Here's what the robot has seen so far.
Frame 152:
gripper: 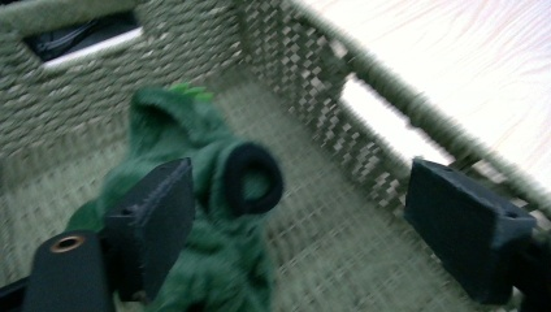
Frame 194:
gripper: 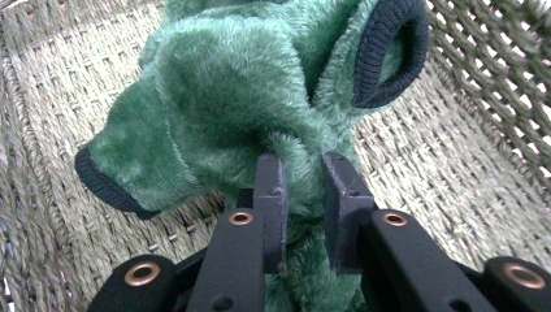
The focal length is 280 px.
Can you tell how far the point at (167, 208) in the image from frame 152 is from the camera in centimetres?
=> About 7.6 cm.
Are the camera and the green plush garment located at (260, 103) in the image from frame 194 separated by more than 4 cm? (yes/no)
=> Yes.
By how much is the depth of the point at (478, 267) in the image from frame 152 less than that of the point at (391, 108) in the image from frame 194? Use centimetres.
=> 11.2 cm.
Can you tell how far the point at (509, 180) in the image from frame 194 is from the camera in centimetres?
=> About 16.9 cm.
